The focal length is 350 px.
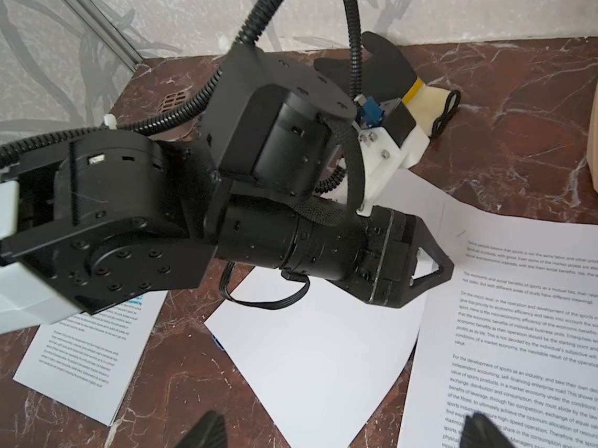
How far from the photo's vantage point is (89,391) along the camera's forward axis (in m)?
0.489

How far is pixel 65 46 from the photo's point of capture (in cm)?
77.3

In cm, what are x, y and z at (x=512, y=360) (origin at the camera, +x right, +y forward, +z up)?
(19.4, 29.8, -11.5)

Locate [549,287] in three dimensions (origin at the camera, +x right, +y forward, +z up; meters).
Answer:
(0.240, 0.311, -0.057)

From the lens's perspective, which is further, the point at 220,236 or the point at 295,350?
the point at 295,350

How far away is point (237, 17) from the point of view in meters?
0.651

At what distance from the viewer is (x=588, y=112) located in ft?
1.190

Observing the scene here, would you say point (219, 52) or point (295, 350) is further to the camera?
point (219, 52)

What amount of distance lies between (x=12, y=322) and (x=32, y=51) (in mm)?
736

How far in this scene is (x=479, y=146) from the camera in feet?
1.319

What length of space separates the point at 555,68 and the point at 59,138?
1.655ft

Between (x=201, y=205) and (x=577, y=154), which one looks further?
(x=577, y=154)

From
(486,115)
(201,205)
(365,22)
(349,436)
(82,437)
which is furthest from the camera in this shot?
(365,22)

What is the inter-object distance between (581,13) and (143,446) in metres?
0.716

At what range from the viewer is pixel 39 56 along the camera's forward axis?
740 mm

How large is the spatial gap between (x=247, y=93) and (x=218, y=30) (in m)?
0.614

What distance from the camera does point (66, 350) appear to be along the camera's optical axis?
539 mm

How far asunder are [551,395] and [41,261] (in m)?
0.365

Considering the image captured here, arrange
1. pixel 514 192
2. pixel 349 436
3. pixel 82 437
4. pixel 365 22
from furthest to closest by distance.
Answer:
pixel 365 22, pixel 82 437, pixel 514 192, pixel 349 436

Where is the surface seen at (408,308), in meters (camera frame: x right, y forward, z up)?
(0.115, 0.358, -0.083)

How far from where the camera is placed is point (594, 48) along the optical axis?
392 mm

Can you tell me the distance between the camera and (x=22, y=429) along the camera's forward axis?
0.510 m

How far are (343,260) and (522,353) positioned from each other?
19.4cm
